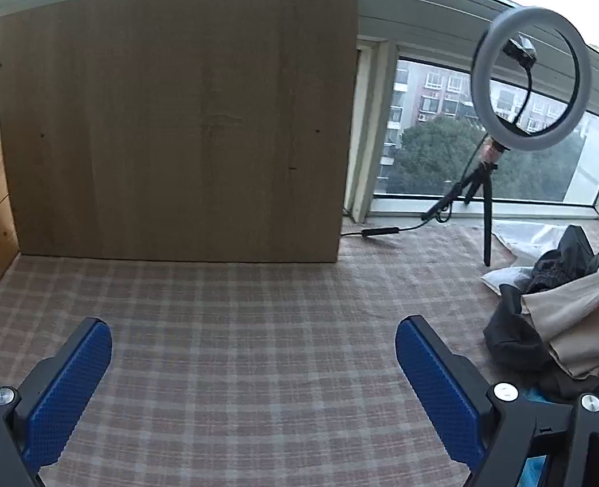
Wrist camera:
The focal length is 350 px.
Input: Say how much deeper pixel column 536, row 316 sits than pixel column 44, row 417.
Output: 0.327 m
Input: Would pixel column 466, row 155 be more than 0.3 m from the camera in this shot?
Output: yep
Input: Work out how far pixel column 329, row 395 is from the camera's viewpoint.
Output: 0.365 m
Input: Tell me the distance from the viewpoint to pixel column 384, row 420.
Output: 0.344 m
